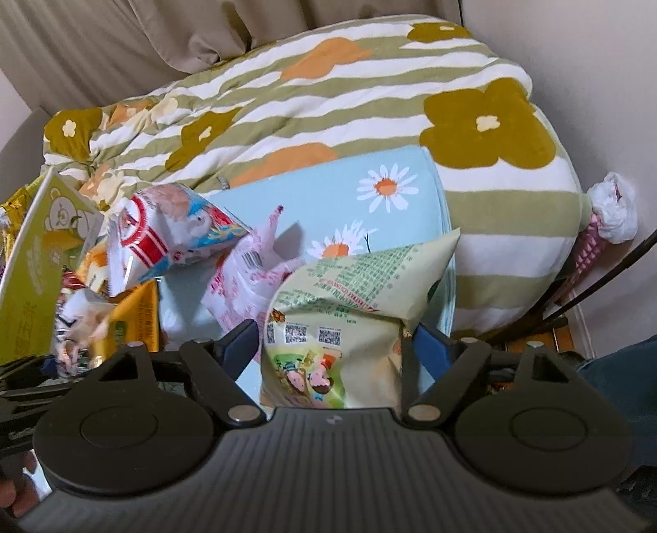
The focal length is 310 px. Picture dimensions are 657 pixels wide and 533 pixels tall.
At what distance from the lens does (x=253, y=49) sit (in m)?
1.002

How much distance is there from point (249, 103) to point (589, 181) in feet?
2.960

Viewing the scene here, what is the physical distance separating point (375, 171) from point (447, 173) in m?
0.258

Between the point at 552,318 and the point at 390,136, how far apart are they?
0.587 metres

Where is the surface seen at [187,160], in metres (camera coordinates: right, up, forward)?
(-0.373, 0.240, 0.694)

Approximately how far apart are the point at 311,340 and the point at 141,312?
13.1 cm

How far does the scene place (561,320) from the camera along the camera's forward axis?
740 mm

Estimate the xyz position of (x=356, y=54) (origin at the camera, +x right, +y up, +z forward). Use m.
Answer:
(0.064, 0.555, 0.717)

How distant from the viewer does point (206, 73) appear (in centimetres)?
91.7

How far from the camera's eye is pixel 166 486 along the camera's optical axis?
34 mm

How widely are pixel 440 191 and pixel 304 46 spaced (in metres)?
0.856

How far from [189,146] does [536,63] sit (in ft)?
3.325

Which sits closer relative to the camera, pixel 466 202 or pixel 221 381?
pixel 221 381

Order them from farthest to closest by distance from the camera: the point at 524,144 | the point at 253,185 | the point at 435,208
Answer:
the point at 524,144 > the point at 253,185 > the point at 435,208

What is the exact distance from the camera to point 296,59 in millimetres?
792

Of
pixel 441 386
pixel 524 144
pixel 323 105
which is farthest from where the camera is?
pixel 323 105

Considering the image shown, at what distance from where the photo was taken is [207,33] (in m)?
0.925

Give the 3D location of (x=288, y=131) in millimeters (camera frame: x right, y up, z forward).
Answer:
(-99, 272, 633)

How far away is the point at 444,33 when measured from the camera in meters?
0.703

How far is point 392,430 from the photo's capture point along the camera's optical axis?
0.172ft

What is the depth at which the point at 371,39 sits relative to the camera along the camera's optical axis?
0.748 m

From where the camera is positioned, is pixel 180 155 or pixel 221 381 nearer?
pixel 221 381

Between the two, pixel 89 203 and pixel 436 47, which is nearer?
pixel 89 203
